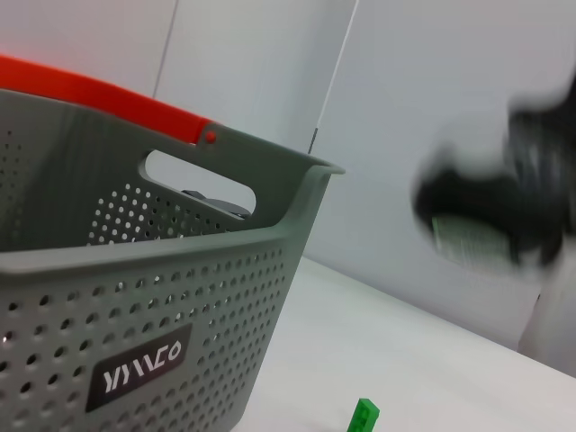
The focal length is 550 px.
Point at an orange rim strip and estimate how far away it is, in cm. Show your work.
Pixel: (99, 94)
Endpoints: (99, 110), (106, 83)
Span in the image = sqrt((106 - 99)**2 + (110 - 83)**2) = 28 px
Actual span ~ 2.3 cm
Distance = focal length * actual span / span in the image = 550 * 2.3 / 28 = 45.2 cm
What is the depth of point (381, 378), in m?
0.531
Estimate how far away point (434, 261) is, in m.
0.808
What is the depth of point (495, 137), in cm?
76.3
